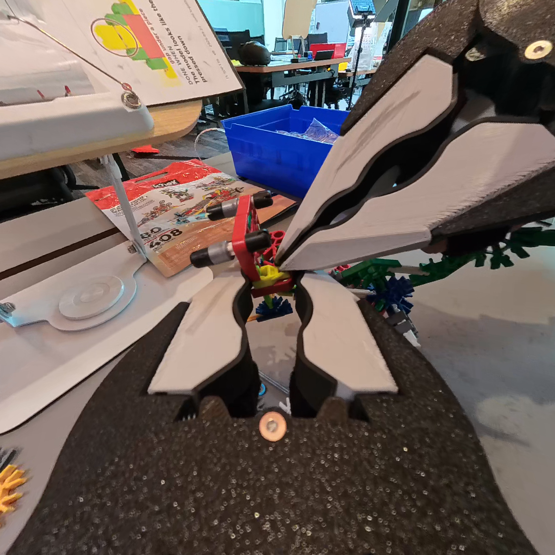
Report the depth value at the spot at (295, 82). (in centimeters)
200.7 centimeters

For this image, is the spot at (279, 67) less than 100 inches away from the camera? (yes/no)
Yes

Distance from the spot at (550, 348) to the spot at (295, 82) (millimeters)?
2506 millimeters

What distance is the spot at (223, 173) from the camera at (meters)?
0.524 meters

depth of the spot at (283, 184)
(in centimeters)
43.9 centimeters

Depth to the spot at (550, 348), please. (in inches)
8.4 inches

